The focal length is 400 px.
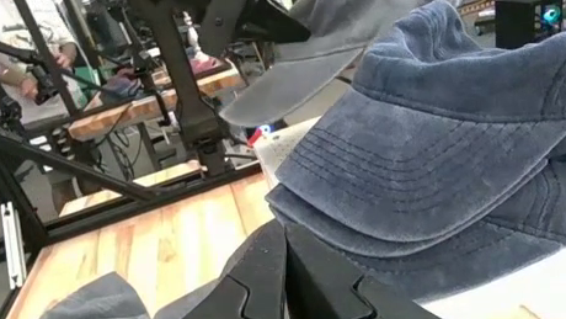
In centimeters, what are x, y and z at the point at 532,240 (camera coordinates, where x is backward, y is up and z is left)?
(-22.1, -4.4, -13.4)

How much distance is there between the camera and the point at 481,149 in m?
0.213

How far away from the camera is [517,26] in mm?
3348

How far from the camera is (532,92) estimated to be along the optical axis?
209mm

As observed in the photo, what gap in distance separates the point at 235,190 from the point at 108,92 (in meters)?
1.528

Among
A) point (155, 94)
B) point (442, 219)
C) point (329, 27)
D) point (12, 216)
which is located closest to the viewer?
point (442, 219)

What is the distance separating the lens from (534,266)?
0.222 m

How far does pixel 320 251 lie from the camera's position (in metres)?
0.087

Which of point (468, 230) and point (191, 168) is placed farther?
point (191, 168)

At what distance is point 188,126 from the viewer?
689mm

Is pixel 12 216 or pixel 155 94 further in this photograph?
pixel 155 94

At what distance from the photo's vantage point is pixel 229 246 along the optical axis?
1.914 ft

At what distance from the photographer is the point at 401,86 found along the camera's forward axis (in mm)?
227

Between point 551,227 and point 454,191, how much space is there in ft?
0.207

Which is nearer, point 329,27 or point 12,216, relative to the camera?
point 329,27

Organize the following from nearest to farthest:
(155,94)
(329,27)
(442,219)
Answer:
1. (442,219)
2. (329,27)
3. (155,94)

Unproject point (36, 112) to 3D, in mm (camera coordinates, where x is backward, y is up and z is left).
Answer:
(-1917, 235, 1237)

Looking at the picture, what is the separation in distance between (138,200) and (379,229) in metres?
0.663

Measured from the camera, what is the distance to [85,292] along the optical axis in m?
0.487

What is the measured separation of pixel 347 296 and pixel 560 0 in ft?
12.825

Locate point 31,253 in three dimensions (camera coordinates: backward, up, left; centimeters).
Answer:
(-71.1, -17.7, 47.7)

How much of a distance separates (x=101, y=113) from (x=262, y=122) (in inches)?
65.28

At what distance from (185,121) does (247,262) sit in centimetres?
63.1
